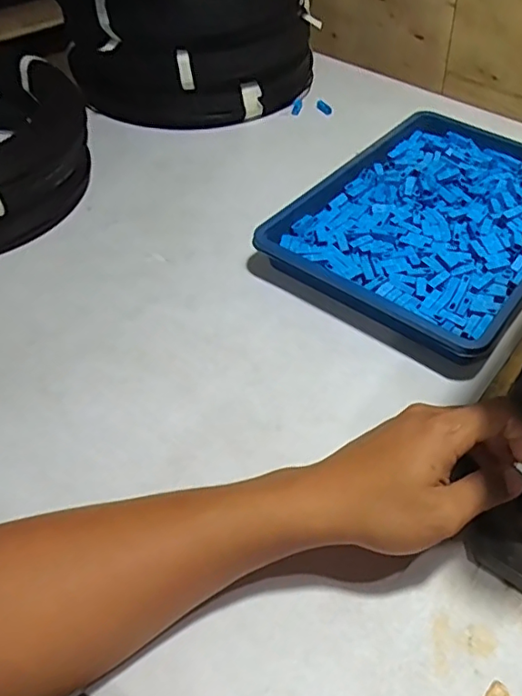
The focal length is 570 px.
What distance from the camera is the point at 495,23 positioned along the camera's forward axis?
75.2cm

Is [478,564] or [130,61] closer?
[478,564]

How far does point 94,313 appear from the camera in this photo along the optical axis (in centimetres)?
51.8

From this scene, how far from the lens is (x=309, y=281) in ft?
1.711

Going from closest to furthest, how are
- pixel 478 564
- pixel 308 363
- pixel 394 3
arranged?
1. pixel 478 564
2. pixel 308 363
3. pixel 394 3

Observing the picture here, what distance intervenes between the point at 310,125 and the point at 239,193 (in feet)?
0.577

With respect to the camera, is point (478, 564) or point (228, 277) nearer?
point (478, 564)

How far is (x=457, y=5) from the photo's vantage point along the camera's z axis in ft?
2.538

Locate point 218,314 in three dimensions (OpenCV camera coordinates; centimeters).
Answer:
(-3.3, -2.9, 51.6)

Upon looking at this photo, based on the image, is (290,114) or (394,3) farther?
(394,3)

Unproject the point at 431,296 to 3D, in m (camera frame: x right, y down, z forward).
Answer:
(0.152, -0.045, 0.482)

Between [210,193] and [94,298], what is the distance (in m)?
0.187

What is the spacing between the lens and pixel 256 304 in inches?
20.58

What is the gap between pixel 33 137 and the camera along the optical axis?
1.791ft

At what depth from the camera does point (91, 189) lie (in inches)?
25.39

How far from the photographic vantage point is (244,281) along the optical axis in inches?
21.34

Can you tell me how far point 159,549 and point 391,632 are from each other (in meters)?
0.141

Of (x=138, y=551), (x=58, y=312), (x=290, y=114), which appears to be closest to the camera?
(x=138, y=551)

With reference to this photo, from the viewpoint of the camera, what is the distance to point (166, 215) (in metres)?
0.606

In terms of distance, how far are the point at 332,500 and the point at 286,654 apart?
9.6 centimetres

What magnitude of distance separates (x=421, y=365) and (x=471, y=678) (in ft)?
0.773

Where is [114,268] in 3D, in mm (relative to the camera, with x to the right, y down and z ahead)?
(-130, -73, 556)
